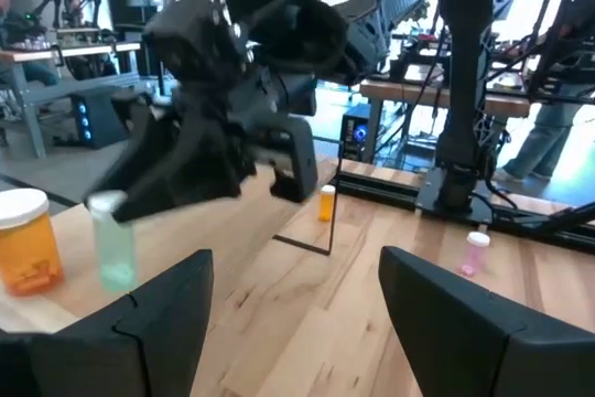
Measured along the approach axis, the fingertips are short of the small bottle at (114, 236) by 106 mm.
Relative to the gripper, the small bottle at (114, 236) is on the left.
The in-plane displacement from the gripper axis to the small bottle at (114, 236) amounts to 105 mm left and 41 mm down.
